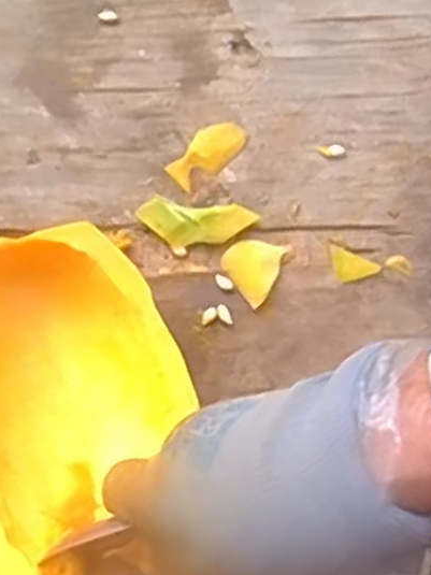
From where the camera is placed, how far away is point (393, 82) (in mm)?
495

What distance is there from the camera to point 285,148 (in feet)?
1.593

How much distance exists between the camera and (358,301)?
1.494 ft

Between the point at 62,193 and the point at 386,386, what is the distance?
26.6cm

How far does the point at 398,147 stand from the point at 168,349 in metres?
0.187

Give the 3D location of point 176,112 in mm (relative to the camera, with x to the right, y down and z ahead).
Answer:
(-22, -102, 495)

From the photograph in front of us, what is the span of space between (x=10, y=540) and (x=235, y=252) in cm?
19.0

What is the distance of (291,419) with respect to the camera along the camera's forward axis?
292 millimetres

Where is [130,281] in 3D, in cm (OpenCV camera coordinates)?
(-4.1, -0.3, 41.7)

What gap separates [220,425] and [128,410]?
0.356 feet

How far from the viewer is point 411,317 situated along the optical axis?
1.483ft

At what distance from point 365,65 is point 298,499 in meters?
0.312

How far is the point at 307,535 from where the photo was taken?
0.268m

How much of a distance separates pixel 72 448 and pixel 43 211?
0.451 feet

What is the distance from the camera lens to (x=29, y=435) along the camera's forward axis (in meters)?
0.419

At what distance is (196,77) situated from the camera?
50.0 cm

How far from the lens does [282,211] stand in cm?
47.4

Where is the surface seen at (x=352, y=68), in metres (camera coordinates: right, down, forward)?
(0.081, -0.130, 0.500)
